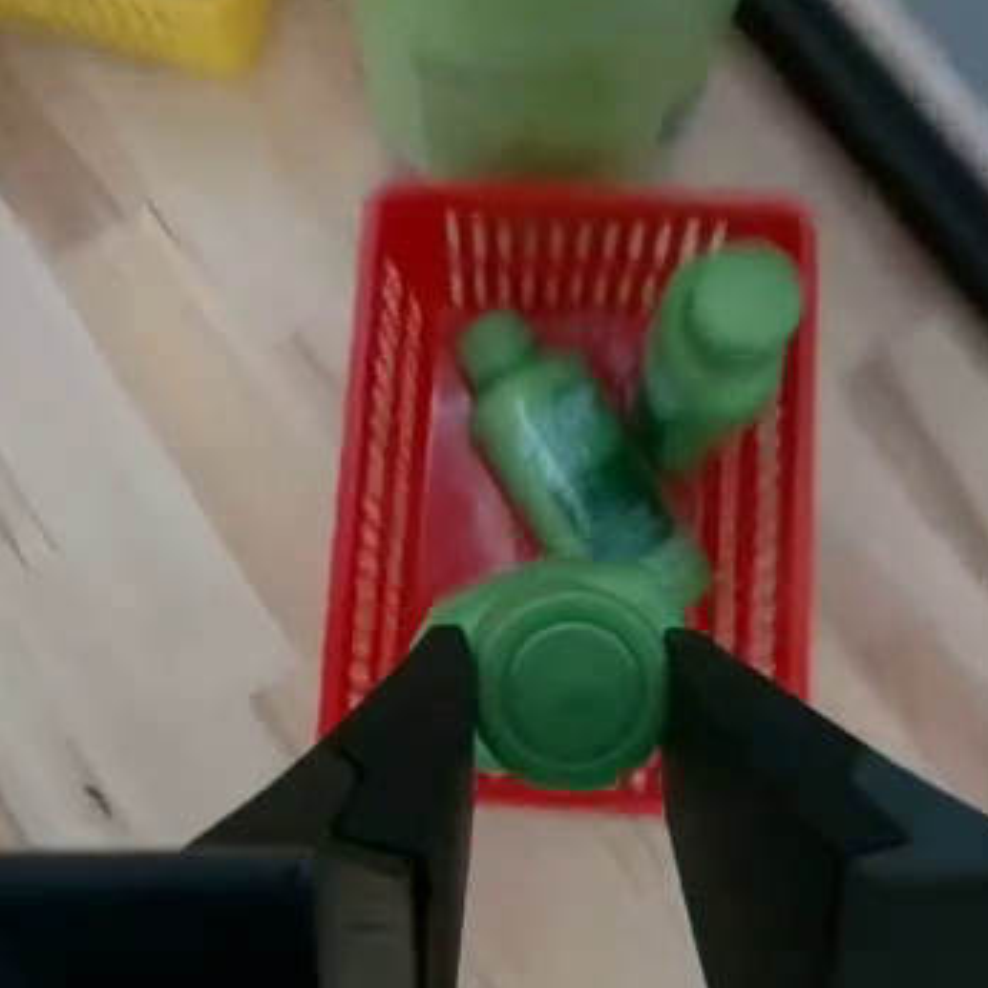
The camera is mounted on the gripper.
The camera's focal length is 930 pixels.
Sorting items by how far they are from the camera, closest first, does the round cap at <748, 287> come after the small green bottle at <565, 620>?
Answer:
yes
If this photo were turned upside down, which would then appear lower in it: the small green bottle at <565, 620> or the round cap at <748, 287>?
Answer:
the round cap
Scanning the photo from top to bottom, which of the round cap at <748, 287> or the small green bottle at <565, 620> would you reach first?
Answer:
the round cap
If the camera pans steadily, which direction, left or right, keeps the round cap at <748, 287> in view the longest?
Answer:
right
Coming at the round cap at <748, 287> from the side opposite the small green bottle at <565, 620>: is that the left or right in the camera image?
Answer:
right
